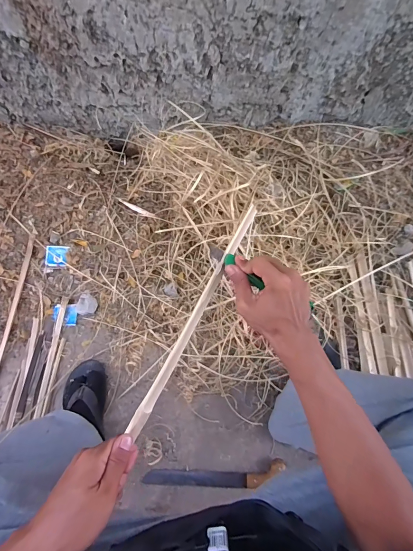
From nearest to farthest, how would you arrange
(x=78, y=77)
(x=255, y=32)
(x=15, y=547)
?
1. (x=15, y=547)
2. (x=255, y=32)
3. (x=78, y=77)

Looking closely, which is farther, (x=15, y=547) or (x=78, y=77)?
(x=78, y=77)

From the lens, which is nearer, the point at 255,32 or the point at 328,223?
the point at 255,32

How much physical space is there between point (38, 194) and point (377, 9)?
3.228ft

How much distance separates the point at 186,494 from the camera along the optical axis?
71.3 cm

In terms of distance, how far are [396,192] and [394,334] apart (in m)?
0.45

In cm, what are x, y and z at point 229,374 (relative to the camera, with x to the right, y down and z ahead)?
(5.8, 25.3, 80.5)

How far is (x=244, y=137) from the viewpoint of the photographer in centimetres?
99.0

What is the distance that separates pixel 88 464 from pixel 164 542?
10.8 cm

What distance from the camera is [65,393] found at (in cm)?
78.0

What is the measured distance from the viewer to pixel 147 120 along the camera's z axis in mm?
978

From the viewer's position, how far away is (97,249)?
91.3cm

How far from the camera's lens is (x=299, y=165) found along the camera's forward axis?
96.8 centimetres

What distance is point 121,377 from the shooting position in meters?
0.81

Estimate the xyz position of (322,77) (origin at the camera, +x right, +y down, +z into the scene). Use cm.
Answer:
(31.4, -53.5, 85.3)

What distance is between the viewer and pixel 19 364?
2.696 ft

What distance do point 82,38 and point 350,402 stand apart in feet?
3.05

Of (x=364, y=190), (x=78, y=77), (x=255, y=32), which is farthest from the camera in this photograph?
(x=364, y=190)

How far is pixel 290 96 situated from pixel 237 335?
27.48 inches

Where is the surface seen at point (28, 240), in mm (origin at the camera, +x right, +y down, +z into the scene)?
(-510, -100, 905)

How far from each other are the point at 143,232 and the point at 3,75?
54.6 centimetres

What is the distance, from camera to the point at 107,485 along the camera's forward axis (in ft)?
1.03
